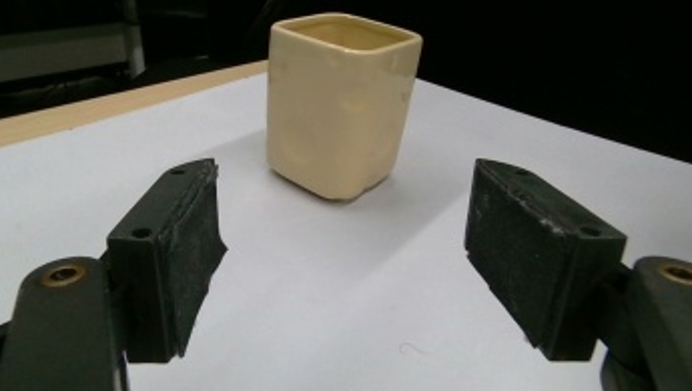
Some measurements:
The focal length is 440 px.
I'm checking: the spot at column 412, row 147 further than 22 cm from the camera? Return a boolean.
True
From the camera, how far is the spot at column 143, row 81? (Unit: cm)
The spot at column 143, row 81 sits about 101.8 cm away.
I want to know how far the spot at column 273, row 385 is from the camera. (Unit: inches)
Approximately 7.4 in.
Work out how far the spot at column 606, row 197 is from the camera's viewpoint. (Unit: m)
I'd estimate 0.373 m.
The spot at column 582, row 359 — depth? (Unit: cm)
Around 8.5 cm.
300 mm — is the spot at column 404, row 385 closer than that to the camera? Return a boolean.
True
